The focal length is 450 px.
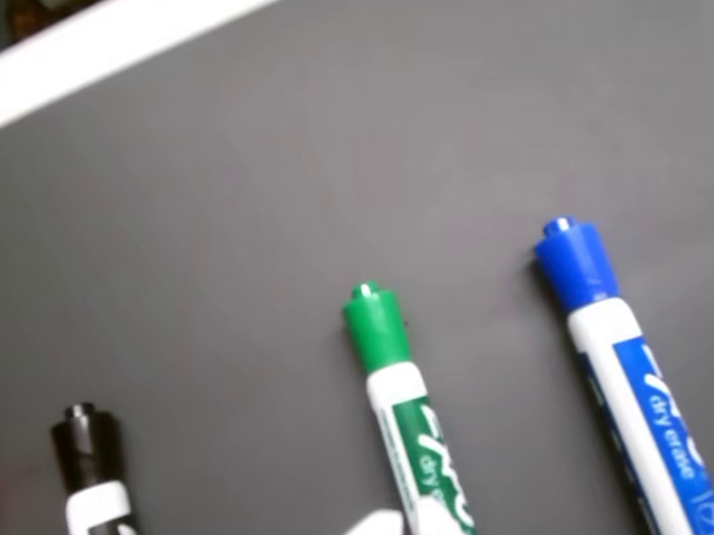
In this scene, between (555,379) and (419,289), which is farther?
(419,289)

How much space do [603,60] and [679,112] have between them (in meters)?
0.03

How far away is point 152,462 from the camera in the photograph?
0.555 feet

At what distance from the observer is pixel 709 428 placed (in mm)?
125

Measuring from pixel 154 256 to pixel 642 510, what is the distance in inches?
7.57

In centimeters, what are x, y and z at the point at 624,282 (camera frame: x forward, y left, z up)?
(14.0, -8.4, -0.5)

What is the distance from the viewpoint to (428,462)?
0.395 ft

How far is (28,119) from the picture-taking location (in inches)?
9.30

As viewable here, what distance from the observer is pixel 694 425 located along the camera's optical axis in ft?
0.41

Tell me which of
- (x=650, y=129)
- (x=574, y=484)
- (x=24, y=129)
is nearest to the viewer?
(x=574, y=484)

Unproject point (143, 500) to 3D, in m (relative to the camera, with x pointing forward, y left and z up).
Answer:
(0.166, 0.077, -0.084)

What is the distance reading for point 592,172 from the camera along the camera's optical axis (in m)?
0.16

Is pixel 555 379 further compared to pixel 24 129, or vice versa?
pixel 24 129

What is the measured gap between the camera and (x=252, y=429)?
6.48 inches

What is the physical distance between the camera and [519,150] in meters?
0.17

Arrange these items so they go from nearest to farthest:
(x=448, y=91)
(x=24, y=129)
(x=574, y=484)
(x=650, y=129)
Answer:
(x=574, y=484) < (x=650, y=129) < (x=448, y=91) < (x=24, y=129)

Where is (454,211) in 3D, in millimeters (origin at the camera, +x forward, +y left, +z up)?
(169, -36, 21)

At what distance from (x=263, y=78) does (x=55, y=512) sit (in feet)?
0.64

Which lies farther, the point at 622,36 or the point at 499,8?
the point at 499,8

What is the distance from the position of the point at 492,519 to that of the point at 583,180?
0.378 feet

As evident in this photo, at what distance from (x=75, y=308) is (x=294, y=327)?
3.83 inches

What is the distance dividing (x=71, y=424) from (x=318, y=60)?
0.17 metres

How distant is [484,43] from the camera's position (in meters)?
0.19
